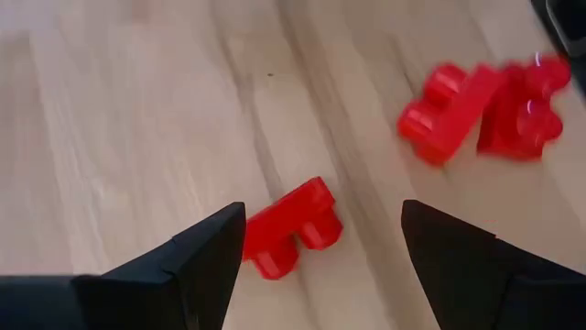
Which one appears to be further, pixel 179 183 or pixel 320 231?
pixel 179 183

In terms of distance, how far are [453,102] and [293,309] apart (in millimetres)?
164

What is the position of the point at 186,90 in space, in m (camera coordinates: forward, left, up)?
(0.217, 0.080, 0.057)

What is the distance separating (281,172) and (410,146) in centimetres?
9.1

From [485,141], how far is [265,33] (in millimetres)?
173

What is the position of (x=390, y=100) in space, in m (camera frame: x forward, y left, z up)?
(0.212, -0.068, 0.048)

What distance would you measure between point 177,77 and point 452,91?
191 millimetres

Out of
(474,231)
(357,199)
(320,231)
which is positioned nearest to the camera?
(474,231)

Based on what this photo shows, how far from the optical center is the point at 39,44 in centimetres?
22.7

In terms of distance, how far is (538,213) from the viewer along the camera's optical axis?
0.195 meters

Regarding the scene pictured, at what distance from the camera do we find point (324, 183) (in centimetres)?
20.2

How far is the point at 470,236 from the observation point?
0.075m

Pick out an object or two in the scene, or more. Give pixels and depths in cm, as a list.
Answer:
- smallest (293, 227): 17.4 cm

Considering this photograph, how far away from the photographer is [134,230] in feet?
0.654

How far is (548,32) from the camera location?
0.717ft

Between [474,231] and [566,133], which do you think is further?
[566,133]

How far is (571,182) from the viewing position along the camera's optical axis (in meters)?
0.198

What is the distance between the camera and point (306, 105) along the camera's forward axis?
0.697ft
